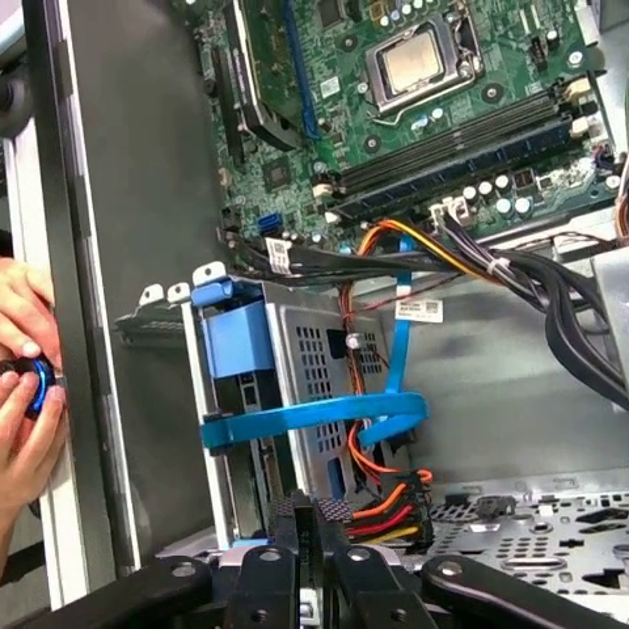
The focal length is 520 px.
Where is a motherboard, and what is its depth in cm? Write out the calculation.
Location: (363, 112)
Endpoints: (214, 125), (603, 125)
Size in the image = 603 - 214 = 389 px
True size ≈ 26.4 cm
Distance from the camera = focal length * true size / size in the image = 520 * 26.4 / 389 = 35.3 cm
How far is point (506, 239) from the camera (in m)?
0.299
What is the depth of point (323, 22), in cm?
36.1
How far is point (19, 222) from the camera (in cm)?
56.8
